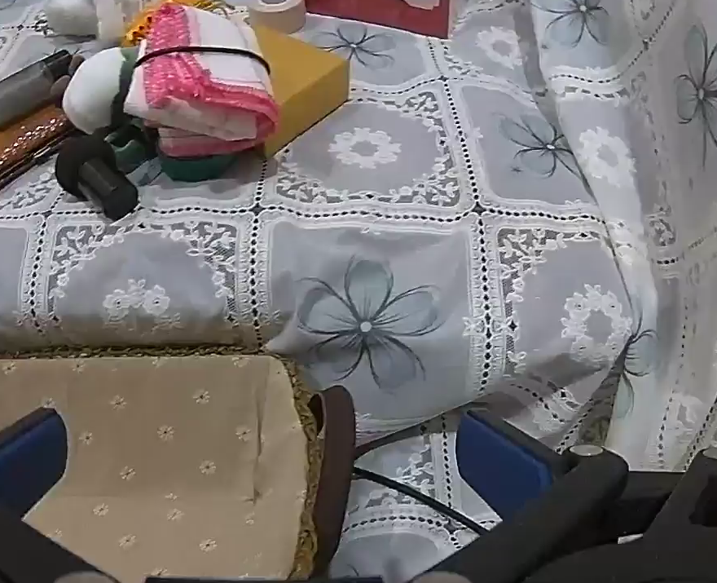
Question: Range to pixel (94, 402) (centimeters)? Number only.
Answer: 32.4

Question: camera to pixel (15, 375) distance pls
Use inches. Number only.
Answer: 12.4

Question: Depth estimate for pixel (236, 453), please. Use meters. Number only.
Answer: 0.338

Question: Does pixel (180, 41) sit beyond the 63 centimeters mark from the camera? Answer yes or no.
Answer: No

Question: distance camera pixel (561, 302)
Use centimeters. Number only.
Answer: 30.9

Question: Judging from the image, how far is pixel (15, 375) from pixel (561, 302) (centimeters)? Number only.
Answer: 30.9

